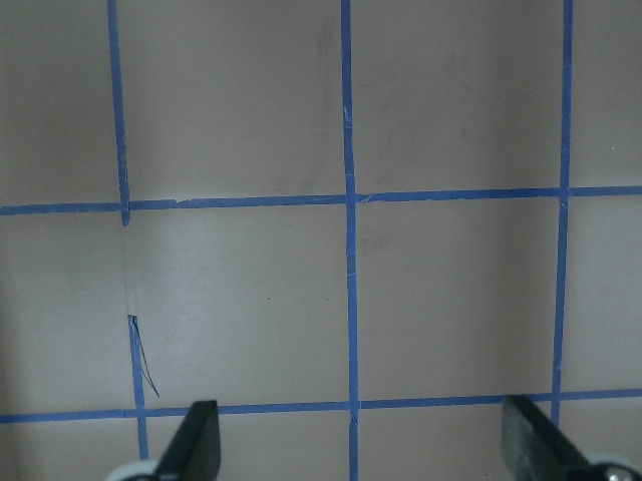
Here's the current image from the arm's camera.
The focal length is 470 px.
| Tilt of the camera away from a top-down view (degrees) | 7 |
